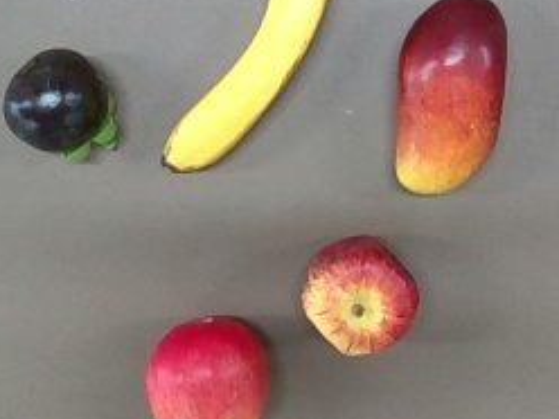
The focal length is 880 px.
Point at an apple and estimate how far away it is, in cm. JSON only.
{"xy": [359, 298], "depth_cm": 50.4}
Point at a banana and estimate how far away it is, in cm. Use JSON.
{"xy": [219, 120], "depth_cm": 52.2}
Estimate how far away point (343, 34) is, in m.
0.543
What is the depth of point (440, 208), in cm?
56.1
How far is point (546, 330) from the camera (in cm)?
57.3
